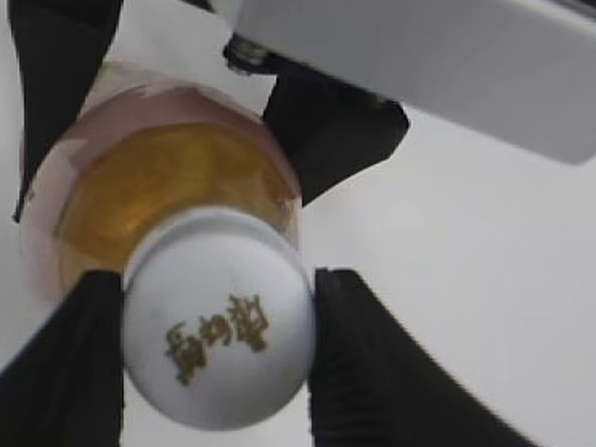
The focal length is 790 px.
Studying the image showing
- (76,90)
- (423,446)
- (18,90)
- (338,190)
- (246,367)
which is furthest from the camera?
(338,190)

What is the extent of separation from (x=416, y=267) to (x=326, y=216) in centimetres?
6.0

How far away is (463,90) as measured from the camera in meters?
0.123

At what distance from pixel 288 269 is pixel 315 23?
36mm

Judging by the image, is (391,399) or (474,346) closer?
(391,399)

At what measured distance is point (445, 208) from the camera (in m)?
0.408

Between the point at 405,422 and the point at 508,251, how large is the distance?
1.196 feet

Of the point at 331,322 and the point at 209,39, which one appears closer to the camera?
the point at 331,322

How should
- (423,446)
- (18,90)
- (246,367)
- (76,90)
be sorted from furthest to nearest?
(18,90)
(76,90)
(246,367)
(423,446)

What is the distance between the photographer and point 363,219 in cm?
38.1

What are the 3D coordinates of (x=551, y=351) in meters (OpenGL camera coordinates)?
(0.138, -0.069, -0.454)

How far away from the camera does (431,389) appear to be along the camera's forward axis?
88 mm

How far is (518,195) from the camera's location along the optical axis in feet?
1.422

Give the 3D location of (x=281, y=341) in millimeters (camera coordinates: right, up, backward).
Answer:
(-2, -15, -104)

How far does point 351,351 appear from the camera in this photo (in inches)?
3.79

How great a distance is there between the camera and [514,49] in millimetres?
115

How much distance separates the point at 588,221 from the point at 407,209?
12.8 centimetres

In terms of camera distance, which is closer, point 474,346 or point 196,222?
point 196,222

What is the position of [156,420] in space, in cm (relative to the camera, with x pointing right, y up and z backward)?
(-5.9, -8.2, -33.1)

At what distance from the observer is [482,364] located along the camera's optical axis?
1.405 ft

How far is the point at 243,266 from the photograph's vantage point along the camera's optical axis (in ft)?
0.337

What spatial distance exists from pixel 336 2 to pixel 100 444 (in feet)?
0.218
